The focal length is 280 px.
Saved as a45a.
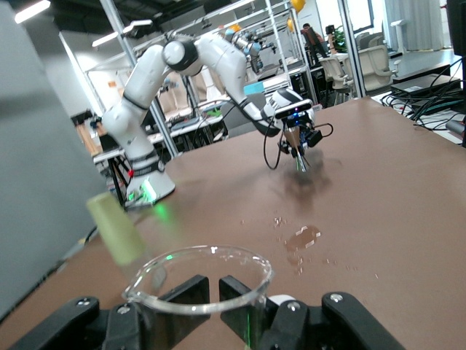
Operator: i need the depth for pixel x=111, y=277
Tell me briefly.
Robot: 73.5 centimeters or so.
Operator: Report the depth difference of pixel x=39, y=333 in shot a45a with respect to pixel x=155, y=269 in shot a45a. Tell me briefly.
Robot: Just about -7.7 centimeters.
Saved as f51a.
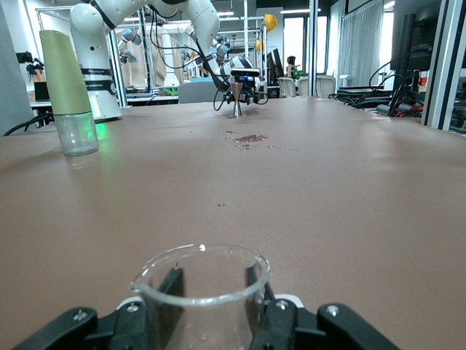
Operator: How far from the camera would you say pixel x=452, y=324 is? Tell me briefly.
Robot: Estimated at 15.6 centimeters.
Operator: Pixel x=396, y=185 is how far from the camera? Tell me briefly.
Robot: It's roughly 34.6 centimeters from the lens.
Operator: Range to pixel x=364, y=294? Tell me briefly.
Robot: 18.0 centimeters.
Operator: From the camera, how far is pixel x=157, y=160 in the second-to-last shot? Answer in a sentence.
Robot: The camera is 113.4 centimeters from pixel x=157, y=160 in the second-to-last shot.
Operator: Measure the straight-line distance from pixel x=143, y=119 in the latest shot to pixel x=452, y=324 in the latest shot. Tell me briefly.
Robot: Roughly 110.6 centimeters in a straight line.
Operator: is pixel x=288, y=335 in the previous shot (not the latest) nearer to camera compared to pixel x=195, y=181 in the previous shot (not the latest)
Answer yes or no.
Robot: yes
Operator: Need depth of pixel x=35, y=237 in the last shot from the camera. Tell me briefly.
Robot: It's 27.3 centimeters away.
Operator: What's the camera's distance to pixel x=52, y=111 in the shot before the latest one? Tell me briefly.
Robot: 173.7 centimeters or so.
